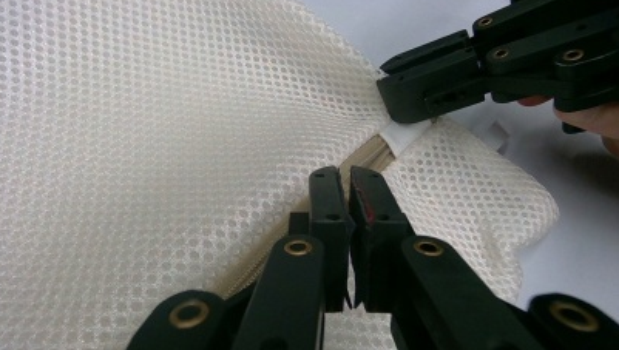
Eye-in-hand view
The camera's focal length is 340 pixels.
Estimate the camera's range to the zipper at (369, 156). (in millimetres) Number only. 140
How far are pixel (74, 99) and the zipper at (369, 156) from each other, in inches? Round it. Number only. 5
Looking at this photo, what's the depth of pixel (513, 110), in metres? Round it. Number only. 0.20
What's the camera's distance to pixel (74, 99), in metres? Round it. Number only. 0.13
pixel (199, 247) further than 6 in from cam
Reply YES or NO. NO
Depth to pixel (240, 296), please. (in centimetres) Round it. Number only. 7
